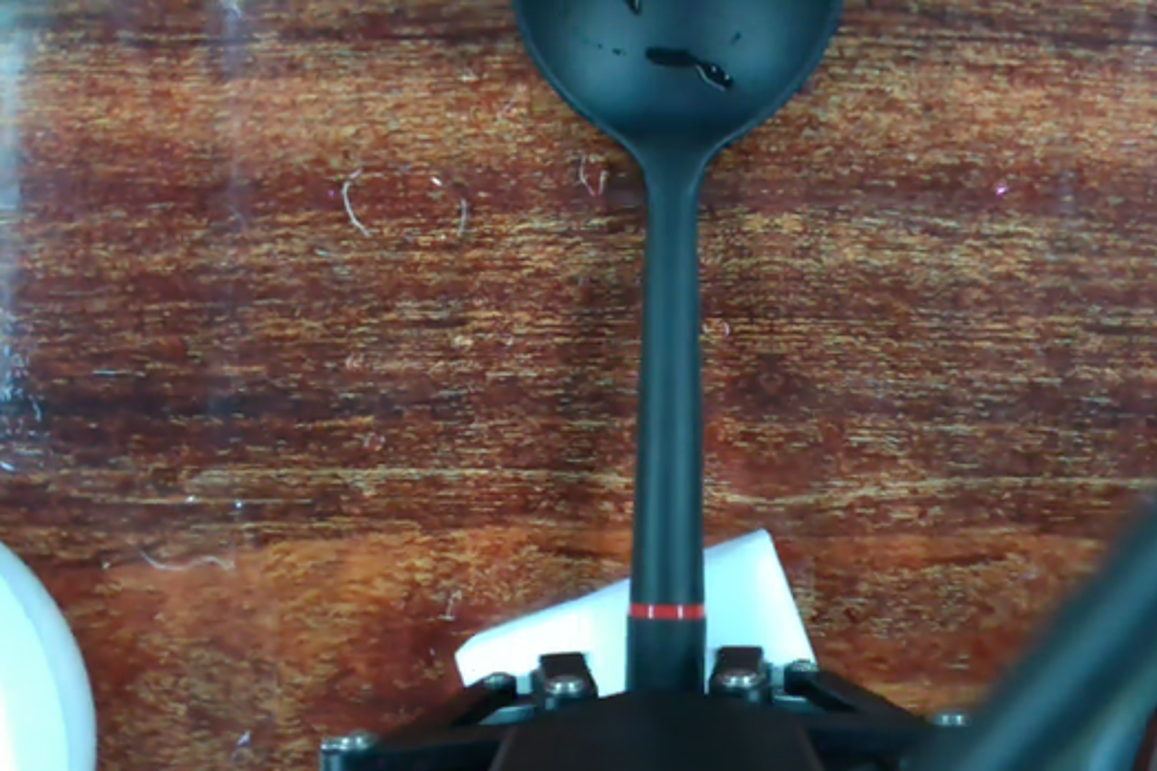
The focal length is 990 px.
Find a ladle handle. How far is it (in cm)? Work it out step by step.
Location: (667, 537)
Endpoints: (639, 429), (703, 429)
Span in the image = 703 - 639 = 64 px
Real span ≈ 1.9 cm
Distance = focal length · real span / span in the image = 990 · 1.9 / 64 = 29.4 cm
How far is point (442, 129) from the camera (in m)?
0.331
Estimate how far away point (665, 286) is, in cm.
29.8
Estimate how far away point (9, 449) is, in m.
0.330
